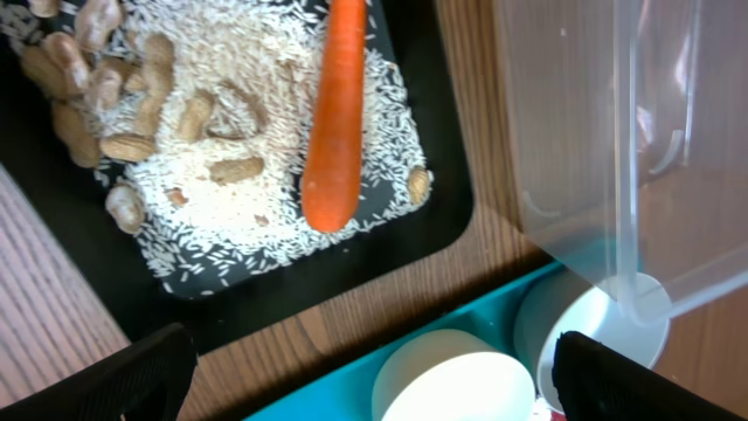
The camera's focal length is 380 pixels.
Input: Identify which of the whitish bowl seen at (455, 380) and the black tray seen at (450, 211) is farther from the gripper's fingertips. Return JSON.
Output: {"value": "whitish bowl"}
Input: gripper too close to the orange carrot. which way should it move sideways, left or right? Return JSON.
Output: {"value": "right"}
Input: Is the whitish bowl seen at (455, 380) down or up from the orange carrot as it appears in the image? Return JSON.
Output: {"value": "down"}
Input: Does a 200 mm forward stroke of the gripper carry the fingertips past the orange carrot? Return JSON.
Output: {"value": true}
